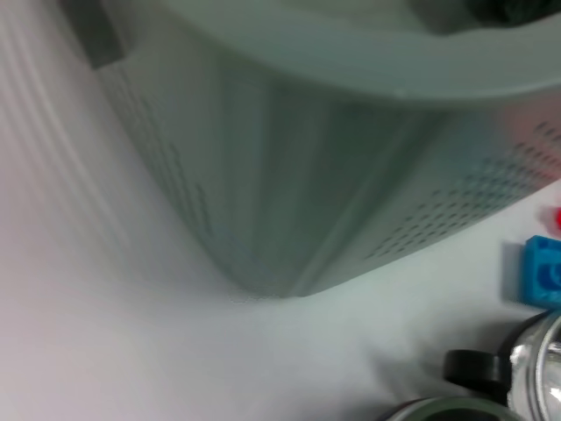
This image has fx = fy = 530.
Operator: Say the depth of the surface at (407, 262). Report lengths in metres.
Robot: 0.26 metres
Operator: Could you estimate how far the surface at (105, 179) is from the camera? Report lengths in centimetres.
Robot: 26 centimetres
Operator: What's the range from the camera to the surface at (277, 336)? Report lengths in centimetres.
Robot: 24 centimetres
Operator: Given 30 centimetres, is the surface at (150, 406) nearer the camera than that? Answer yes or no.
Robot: yes
